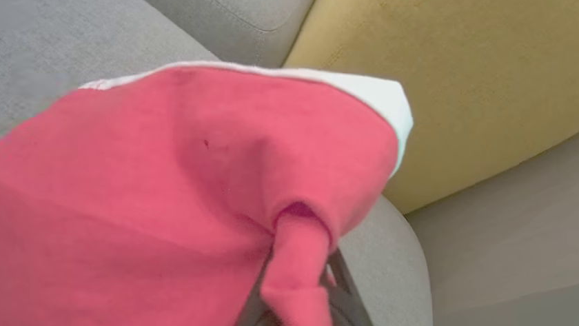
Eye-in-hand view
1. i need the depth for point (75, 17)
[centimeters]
28.9
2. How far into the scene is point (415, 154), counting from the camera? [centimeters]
45.8
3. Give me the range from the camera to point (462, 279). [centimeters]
41.8
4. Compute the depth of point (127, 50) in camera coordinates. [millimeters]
304
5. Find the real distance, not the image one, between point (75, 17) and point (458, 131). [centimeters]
40.7
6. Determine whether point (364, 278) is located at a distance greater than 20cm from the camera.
yes
